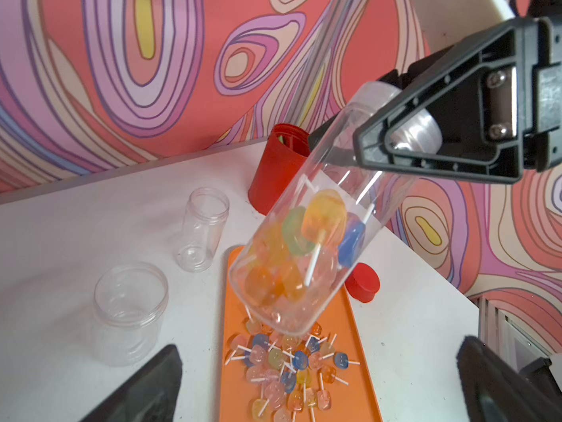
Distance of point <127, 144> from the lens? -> 0.522 metres
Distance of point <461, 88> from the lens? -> 0.124 metres
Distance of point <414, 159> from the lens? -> 0.122 metres
